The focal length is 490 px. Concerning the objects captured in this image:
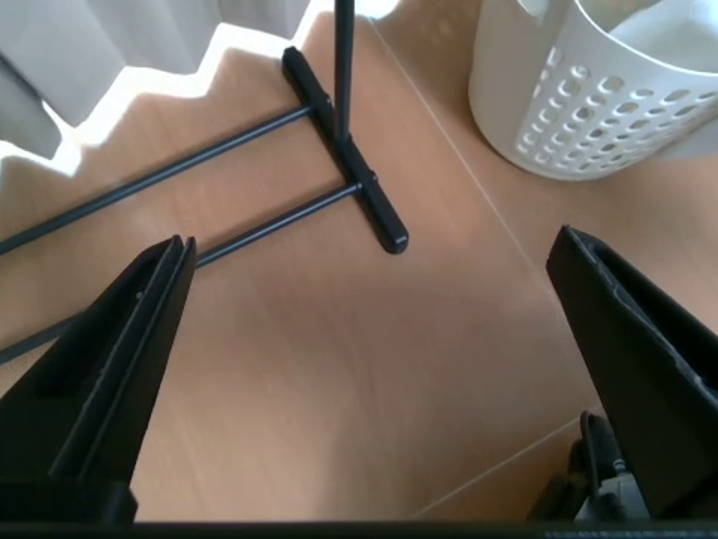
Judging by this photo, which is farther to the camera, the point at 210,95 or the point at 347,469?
the point at 210,95

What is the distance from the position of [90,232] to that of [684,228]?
0.938 m

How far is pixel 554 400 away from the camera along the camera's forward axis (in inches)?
27.60

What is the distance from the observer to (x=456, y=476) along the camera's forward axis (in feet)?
2.175

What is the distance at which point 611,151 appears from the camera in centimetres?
67.5

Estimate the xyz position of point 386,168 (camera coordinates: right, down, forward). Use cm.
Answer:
(4.4, -16.5, 80.2)

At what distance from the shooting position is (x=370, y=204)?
2.473 feet

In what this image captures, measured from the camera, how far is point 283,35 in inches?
31.93

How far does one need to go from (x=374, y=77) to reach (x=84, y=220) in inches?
21.26

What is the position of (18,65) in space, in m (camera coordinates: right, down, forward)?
(-0.453, -0.273, 0.623)

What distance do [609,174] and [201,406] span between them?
2.412 feet

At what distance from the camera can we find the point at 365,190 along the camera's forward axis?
2.480 feet

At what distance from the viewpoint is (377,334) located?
719mm

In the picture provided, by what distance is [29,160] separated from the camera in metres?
0.772

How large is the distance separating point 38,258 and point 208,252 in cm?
27.1

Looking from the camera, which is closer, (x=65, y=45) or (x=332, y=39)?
(x=65, y=45)

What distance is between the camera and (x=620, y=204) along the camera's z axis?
2.626 ft

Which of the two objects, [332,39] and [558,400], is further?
[332,39]

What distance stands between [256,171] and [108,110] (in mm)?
283

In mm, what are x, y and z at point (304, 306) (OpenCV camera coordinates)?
(-82, 55, 728)

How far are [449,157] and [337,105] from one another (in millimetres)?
230
